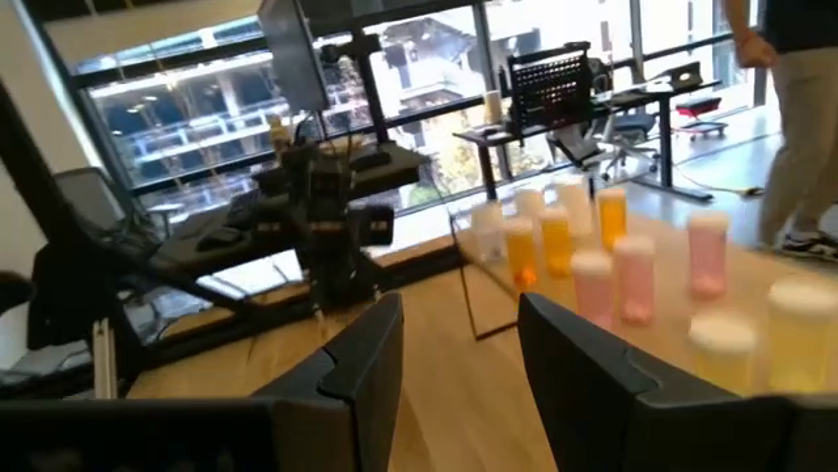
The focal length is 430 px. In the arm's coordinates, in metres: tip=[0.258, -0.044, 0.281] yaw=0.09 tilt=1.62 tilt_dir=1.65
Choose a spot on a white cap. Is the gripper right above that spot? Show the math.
White cap: at (723, 333)
Where the gripper would land: below the picture
Error right in the picture ~ 0.113 m
Error up in the picture ~ 0.076 m
Picture right, in the arm's axes = (cos(yaw), sin(yaw)) = (cos(0.09), sin(0.09)) = (0.996, 0.090)
Picture up, in the arm's axes = (-sin(yaw), cos(yaw)) = (-0.090, 0.996)
Move = error right * picture right + error up * picture up = 0.113 * (0.996, 0.090) + 0.076 * (-0.090, 0.996) = (0.106, 0.086) m
Target = tip + move = (0.258, -0.044) + (0.106, 0.086) = (0.364, 0.042) m
Length of the move = sqrt(0.106**2 + 0.086**2) = 0.136 m
Lined up (within 0.02 m)? 0.136 >= 0.02, so no
